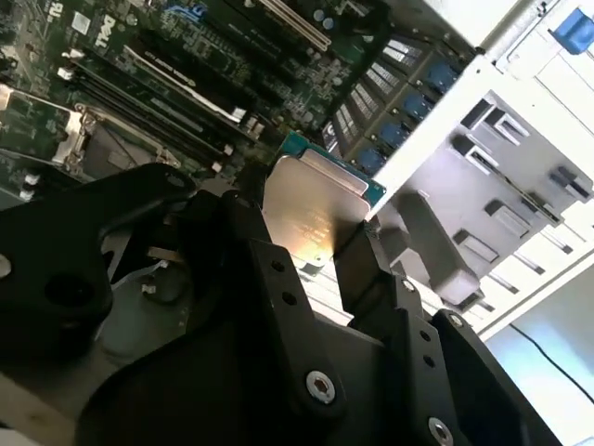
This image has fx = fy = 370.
point column 30, row 22 compared to the cpu at column 312, row 209, nearer - The cpu at column 312, row 209.
lens-to-point column 512, row 37 distance - 16.6 centimeters.
nearest to cam (point column 430, row 375|point column 97, row 25) - Point column 430, row 375.
more remote of point column 395, row 283 and point column 320, row 393 - Point column 395, row 283.
point column 169, row 149 z-depth - 34.9 centimeters.
true distance point column 430, row 375 to the cpu at column 312, row 209 - 7.9 centimeters.
